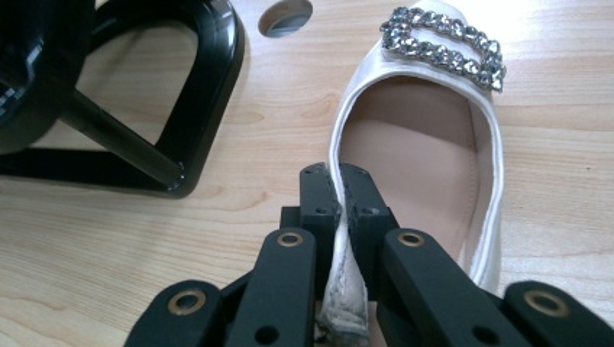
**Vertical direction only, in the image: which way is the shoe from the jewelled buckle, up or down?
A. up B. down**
B. down

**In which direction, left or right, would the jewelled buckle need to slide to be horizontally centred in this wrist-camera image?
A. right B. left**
B. left

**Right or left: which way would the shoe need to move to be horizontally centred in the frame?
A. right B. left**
B. left

